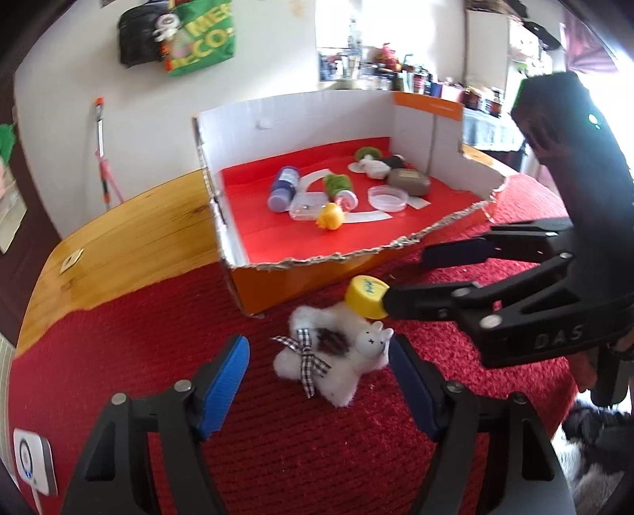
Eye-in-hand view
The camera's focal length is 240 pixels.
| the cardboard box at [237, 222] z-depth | 0.228m |
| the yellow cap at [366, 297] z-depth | 0.135m |
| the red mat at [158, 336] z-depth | 0.144m |
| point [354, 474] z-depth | 0.087m |
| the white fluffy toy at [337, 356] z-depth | 0.126m |
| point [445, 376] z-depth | 0.118m |
